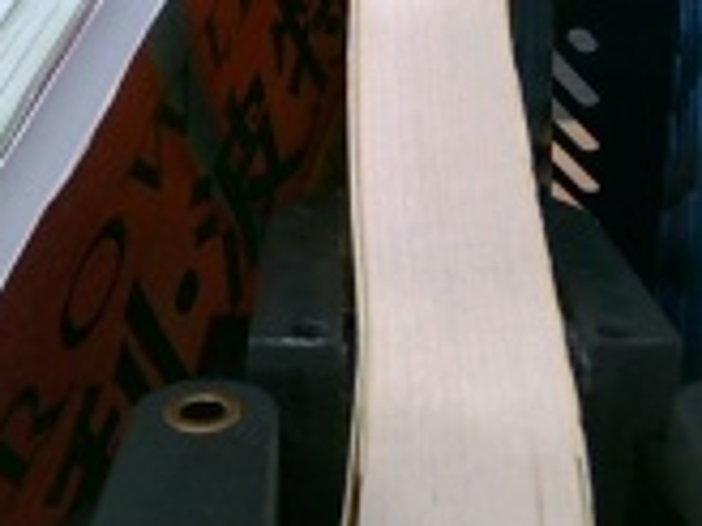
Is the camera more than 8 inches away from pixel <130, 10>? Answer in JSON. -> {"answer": false}
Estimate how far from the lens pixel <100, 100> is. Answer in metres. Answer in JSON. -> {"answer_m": 0.082}
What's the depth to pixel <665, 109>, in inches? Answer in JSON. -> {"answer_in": 8.6}
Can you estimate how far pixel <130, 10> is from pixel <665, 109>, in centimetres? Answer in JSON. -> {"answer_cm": 16.3}
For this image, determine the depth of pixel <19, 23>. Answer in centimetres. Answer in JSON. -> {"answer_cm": 8.6}
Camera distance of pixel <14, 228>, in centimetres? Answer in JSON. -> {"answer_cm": 7.6}
